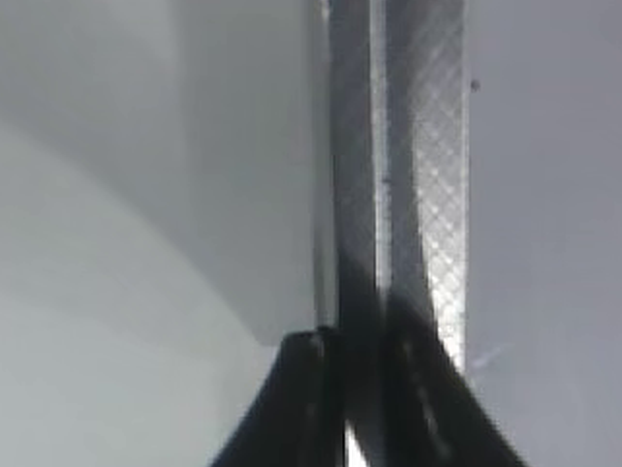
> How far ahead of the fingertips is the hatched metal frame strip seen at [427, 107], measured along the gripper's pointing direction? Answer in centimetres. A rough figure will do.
2cm
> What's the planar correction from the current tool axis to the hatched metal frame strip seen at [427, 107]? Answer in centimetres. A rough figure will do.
1cm right, 4cm up
